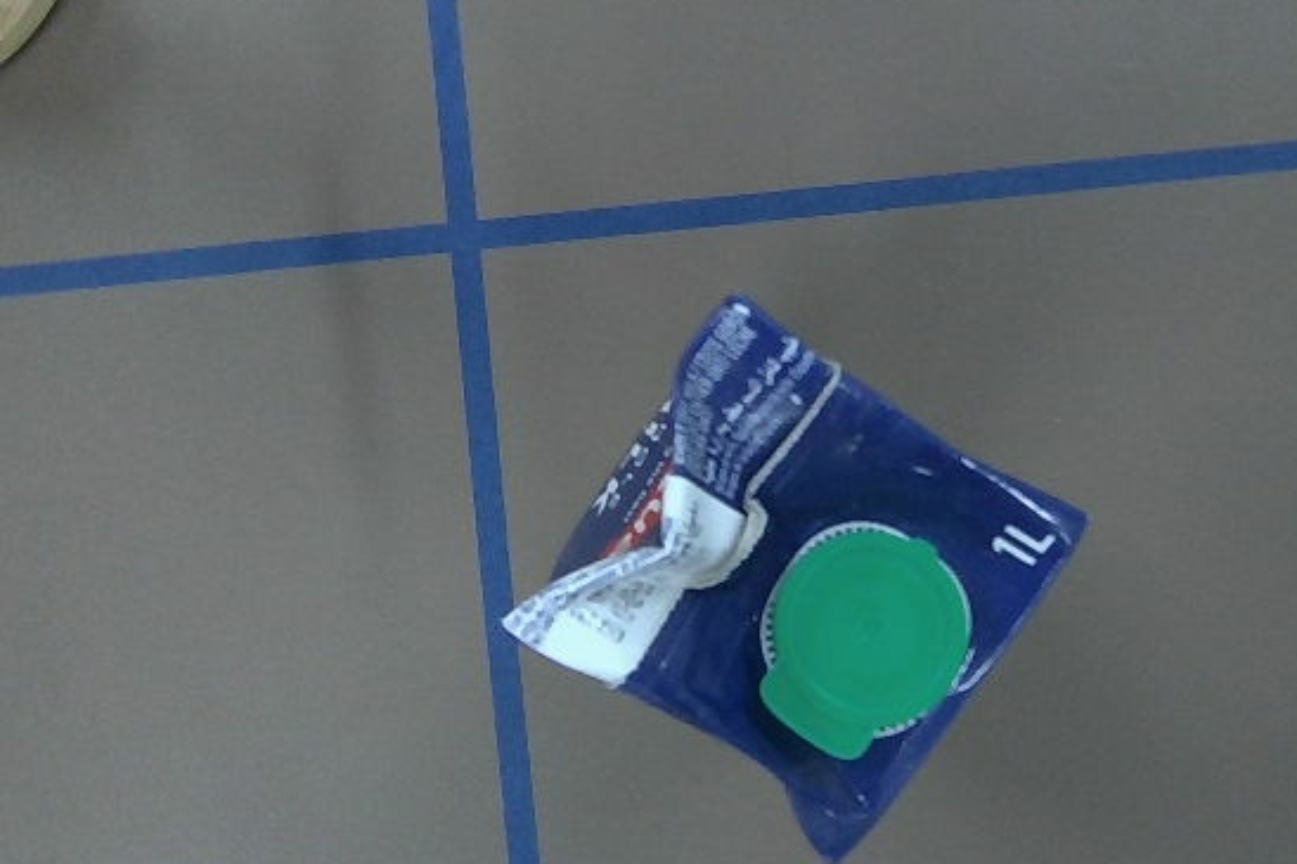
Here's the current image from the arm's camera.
[INFO] true width of the green cap: 0.036 metres
[INFO] depth of the green cap: 0.171 metres
